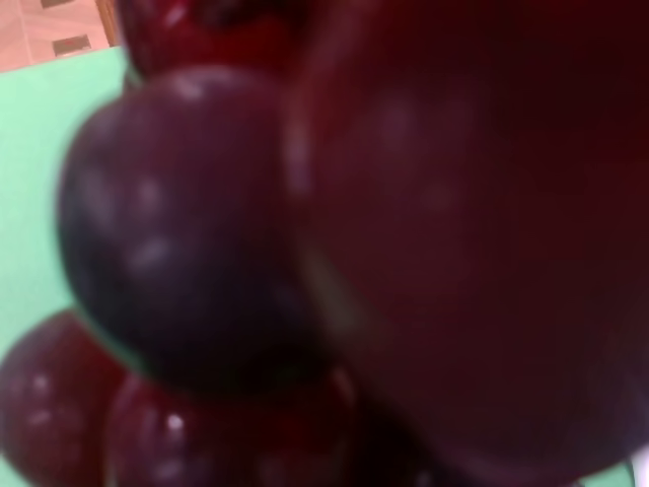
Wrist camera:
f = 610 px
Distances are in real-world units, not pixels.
Q: If I drew a straight line from the spot at pixel (65, 27) to the spot at pixel (65, 74), how long would it be?
A: It comes to 128.3 cm.
Q: Say how far the spot at pixel (49, 154) is from the spot at pixel (84, 31).
A: 134.3 cm or so.
Q: What is the Euclidean distance between the spot at pixel (37, 141) and the spot at pixel (16, 135)?
A: It's about 2.2 cm.
Q: farther from camera: the spot at pixel (37, 141) or the spot at pixel (84, 31)?
A: That's the spot at pixel (84, 31).
